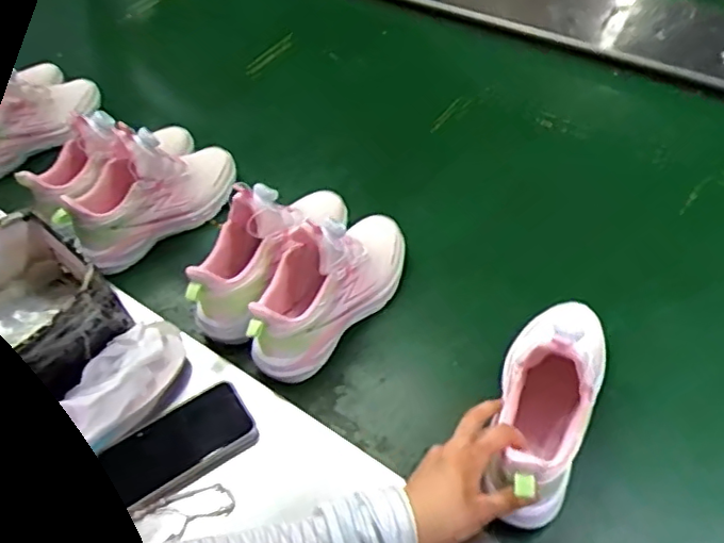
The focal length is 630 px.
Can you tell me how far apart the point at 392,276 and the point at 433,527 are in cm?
31.9

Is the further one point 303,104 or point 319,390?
point 303,104

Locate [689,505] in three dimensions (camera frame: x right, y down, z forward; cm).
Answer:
(31.0, 22.1, 59.2)

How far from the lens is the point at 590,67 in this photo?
1061 millimetres

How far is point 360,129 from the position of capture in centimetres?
115.9

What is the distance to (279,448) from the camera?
2.012ft

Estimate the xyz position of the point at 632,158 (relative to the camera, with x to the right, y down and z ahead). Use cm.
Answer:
(37.1, -15.5, 85.5)

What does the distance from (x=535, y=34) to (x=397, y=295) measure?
0.60 m

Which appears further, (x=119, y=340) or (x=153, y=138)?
(x=153, y=138)

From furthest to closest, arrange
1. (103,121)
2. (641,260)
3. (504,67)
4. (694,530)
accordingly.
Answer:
1. (504,67)
2. (103,121)
3. (641,260)
4. (694,530)

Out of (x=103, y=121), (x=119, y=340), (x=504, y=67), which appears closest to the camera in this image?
(x=119, y=340)

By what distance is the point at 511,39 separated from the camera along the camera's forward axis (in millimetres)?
1138

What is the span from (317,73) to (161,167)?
0.42 meters

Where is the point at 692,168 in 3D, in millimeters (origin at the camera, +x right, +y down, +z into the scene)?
(454, -141, 859)

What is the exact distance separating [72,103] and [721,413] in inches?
39.10

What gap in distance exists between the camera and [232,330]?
705mm

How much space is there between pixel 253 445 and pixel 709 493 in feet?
1.45

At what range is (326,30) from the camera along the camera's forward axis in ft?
3.57

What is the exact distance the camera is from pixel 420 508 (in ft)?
1.68

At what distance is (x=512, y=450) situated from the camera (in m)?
0.52

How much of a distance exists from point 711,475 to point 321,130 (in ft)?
2.74

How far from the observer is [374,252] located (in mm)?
751

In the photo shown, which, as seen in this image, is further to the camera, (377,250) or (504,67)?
(504,67)
